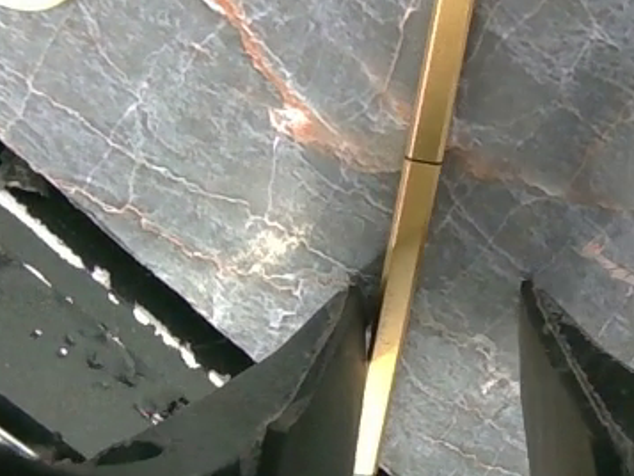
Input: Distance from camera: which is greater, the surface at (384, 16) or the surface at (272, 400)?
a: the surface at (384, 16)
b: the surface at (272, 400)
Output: a
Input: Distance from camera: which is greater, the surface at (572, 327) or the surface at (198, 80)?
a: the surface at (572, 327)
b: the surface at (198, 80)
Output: b
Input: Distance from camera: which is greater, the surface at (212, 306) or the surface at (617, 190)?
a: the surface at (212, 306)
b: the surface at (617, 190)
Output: a
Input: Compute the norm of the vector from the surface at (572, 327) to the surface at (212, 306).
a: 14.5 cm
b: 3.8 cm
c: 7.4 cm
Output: c
